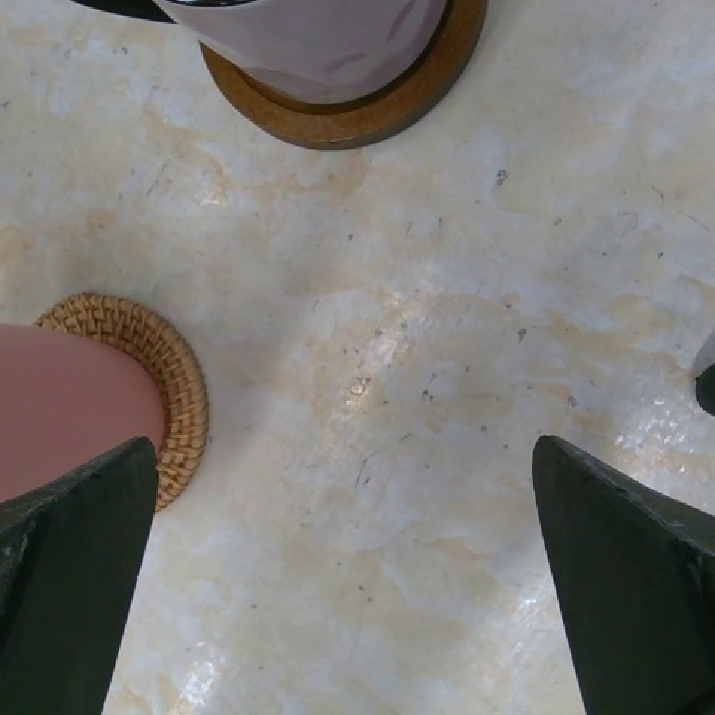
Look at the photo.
Query: Gripper needs to go left or right to reach the tan woven coaster seen at (107, 319)?
A) left B) right
Result: A
Query: Along the gripper's pointing direction, how far is the fingertip plane from the tan woven coaster seen at (107, 319)?
A) 2.4 cm B) 4.0 cm C) 6.6 cm D) 10.9 cm
Result: D
